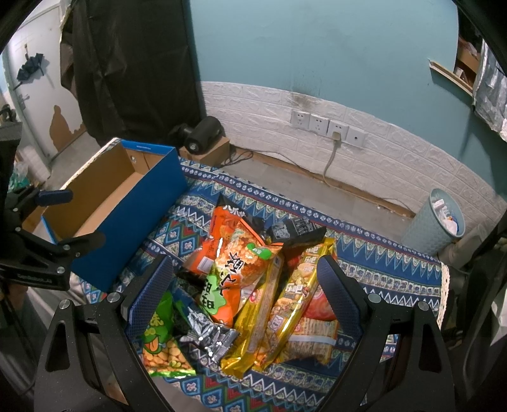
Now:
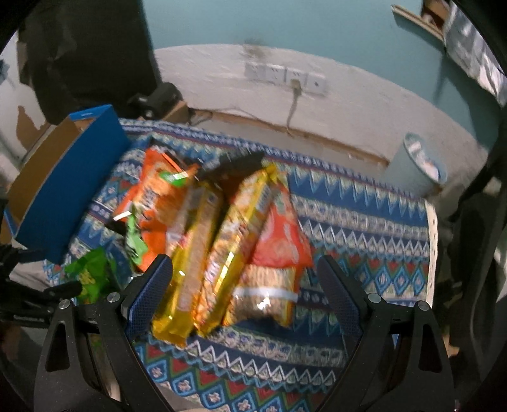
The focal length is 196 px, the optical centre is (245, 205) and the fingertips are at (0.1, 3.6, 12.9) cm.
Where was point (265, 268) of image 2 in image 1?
[315, 321]
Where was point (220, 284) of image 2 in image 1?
[282, 333]
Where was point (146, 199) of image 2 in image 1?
[232, 265]
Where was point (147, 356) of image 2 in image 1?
[204, 386]
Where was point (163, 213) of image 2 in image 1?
[246, 277]
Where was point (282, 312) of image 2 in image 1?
[325, 354]
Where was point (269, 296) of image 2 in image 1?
[317, 342]
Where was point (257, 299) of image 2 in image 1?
[308, 343]
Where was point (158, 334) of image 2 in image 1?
[224, 370]
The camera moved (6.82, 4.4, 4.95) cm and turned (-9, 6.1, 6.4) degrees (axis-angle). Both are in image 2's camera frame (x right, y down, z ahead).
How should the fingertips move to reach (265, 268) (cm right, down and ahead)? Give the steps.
In image 1: (315, 321)
Lens distortion: too large to triangulate
Depth by eye ≈ 21.5 cm
Right of the camera ≈ 2.2 cm
Down from the camera ≈ 7.3 cm
Offset = (right, down, depth) - fingertips = (2.2, 7.3, 21.5) - (0.1, 3.6, 12.9) = (2.1, 3.7, 8.6) cm
Would closing now pinch that exact spot? no
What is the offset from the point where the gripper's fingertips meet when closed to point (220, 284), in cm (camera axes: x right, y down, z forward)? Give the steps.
In image 1: (282, 333)
Lens distortion: too large to triangulate
Depth by eye ≈ 19.4 cm
Right of the camera ≈ -2.7 cm
Down from the camera ≈ 8.4 cm
Offset = (right, down, depth) - fingertips = (-2.7, 8.4, 19.4) - (0.1, 3.6, 12.9) = (-2.8, 4.8, 6.5) cm
Would closing now pinch that exact spot? no
